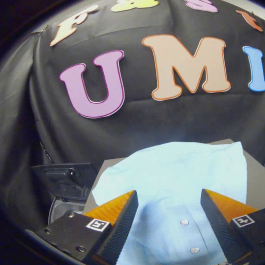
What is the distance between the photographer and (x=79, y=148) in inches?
24.87

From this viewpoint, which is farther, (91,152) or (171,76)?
(91,152)

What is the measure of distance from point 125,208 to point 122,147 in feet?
1.570

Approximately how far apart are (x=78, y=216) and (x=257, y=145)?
2.659 feet

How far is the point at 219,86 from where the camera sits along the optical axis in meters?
0.382

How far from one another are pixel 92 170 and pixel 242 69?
0.715 m

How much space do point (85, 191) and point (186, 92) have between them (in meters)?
0.579

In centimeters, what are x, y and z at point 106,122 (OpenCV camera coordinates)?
(-11.4, -5.1, 54.5)

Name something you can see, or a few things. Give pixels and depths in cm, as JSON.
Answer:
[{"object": "dark machine", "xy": [66, 183], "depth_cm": 41.9}]

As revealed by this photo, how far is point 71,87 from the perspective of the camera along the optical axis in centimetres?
49.9

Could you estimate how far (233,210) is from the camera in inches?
2.47

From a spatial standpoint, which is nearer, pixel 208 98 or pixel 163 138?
pixel 208 98

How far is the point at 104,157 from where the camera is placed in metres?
0.626

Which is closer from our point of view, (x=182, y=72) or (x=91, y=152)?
(x=182, y=72)

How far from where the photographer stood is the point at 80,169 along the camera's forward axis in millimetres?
380

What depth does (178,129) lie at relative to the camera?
1.645 ft

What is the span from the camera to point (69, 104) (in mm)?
546

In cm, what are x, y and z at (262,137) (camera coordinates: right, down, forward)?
(67.9, 1.9, 42.9)
